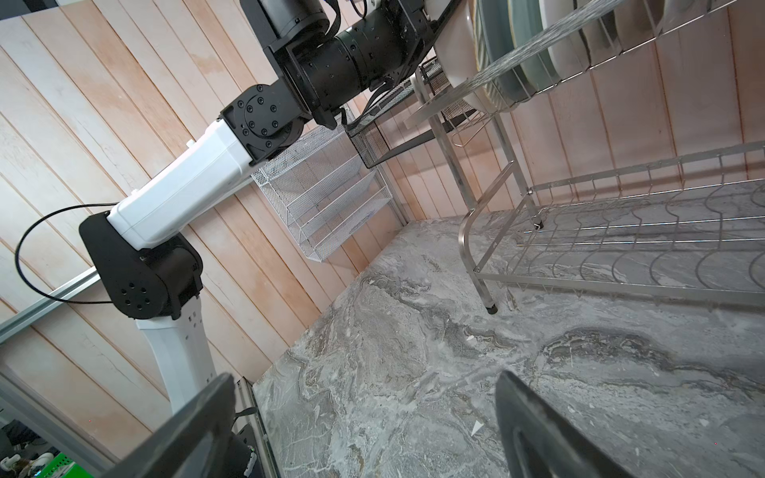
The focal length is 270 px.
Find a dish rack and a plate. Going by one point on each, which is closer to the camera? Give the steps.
Dish rack: pixel (325, 194), depth ≈ 82.6 cm
Plate: pixel (538, 67), depth ≈ 26.6 cm
Depths: 26.6 < 82.6
Answer: plate
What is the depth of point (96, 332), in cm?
63.8
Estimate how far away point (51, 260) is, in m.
0.604
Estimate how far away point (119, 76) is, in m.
0.664
